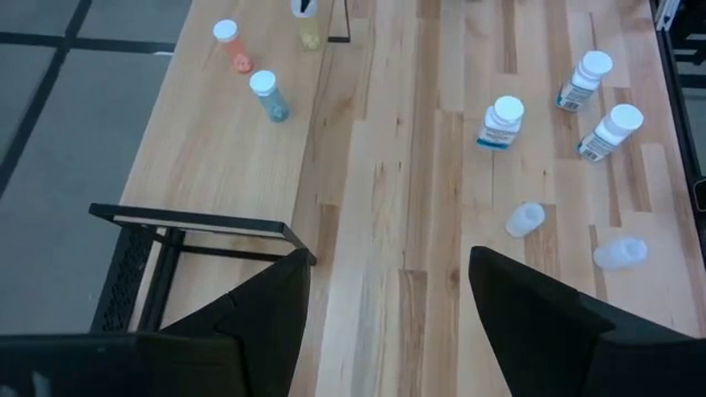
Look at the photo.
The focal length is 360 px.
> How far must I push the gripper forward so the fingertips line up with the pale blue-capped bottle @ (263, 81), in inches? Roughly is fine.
approx. 11 in
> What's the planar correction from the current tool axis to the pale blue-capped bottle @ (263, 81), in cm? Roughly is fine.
11 cm left, then 5 cm up
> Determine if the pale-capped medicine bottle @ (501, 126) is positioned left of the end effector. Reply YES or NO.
NO
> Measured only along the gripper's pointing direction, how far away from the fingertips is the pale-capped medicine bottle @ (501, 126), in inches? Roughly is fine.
approx. 16 in
